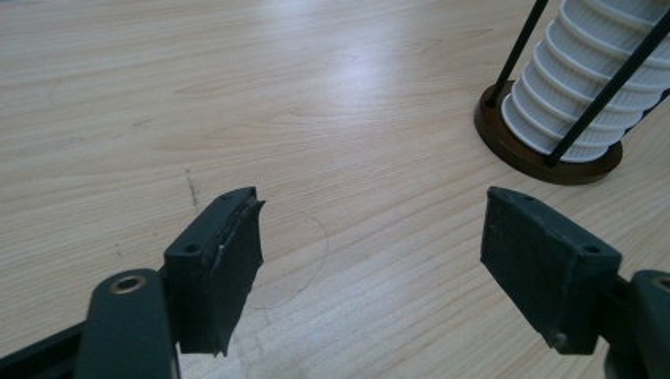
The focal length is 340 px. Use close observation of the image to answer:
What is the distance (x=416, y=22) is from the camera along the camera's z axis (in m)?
0.36

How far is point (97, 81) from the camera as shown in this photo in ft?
0.83

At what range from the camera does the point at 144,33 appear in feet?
0.97

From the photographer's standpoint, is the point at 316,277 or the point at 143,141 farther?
the point at 143,141

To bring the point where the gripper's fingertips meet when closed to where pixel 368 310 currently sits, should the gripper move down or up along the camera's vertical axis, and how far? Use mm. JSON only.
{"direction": "down", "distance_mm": 53}

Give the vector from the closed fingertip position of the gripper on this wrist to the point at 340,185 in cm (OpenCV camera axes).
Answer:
(-0.7, -0.9, 10.2)

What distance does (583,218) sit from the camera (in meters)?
0.22

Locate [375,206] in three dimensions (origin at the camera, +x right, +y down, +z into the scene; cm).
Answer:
(2.5, 1.0, 20.7)

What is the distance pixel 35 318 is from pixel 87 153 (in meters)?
0.10

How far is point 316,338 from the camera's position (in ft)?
0.52

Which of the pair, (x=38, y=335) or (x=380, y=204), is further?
(x=380, y=204)

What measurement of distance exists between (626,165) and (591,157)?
5.0cm

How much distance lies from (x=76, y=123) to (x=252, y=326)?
182 mm

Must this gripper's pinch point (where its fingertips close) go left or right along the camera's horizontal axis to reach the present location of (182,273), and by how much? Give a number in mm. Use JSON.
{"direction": "left", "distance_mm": 40}

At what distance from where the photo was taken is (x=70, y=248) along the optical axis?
0.17m

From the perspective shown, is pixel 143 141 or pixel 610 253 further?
pixel 143 141

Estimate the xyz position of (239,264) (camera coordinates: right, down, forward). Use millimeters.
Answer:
(-23, 18, 82)

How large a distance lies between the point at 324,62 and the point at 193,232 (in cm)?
25.4

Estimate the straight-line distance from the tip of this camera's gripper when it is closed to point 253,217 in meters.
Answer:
0.04

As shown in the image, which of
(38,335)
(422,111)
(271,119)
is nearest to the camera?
(38,335)

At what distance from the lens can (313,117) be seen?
251 millimetres

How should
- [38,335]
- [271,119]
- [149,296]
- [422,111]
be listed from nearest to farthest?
[149,296], [38,335], [271,119], [422,111]

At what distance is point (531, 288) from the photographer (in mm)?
79

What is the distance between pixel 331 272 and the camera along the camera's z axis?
0.18m

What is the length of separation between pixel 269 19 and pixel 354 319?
29.4 centimetres

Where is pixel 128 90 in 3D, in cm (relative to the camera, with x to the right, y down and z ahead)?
(-15.1, -7.2, 25.0)

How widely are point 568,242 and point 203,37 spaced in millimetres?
320
